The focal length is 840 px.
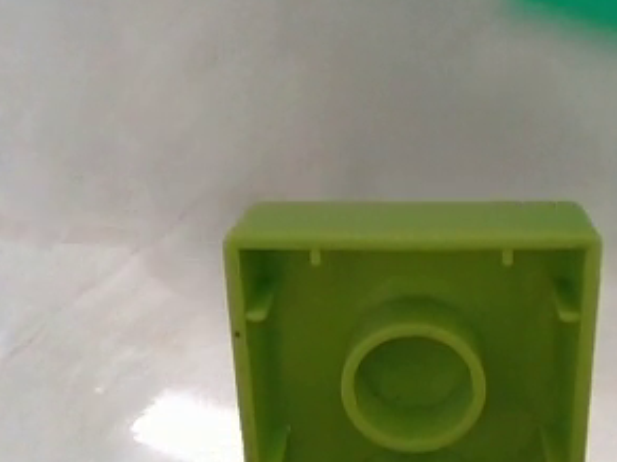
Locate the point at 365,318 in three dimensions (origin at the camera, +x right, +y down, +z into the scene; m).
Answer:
(0.006, 0.008, 0.078)

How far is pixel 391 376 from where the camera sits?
8.0 centimetres

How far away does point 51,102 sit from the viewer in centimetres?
12.8

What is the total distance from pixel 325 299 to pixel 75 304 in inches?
2.66

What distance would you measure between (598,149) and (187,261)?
0.066 m

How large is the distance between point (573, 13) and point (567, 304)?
0.037 metres

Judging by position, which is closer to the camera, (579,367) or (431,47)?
(579,367)

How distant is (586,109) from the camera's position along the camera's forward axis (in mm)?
122

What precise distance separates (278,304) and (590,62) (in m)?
0.068

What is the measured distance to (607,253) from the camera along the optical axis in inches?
4.98

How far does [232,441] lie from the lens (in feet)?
0.456

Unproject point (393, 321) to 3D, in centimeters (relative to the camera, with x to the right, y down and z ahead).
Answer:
(0.8, 0.8, 7.5)

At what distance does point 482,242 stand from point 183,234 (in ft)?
0.226

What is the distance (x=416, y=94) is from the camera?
12.3 cm

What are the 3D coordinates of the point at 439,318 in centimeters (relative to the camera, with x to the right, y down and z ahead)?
(1.2, 0.8, 7.5)

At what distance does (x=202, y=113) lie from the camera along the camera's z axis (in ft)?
0.415

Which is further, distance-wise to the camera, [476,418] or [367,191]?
[367,191]

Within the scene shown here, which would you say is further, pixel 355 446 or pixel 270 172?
pixel 270 172

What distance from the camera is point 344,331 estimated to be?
0.080m

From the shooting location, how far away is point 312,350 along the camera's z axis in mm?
81

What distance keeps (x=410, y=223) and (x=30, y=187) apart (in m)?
0.076
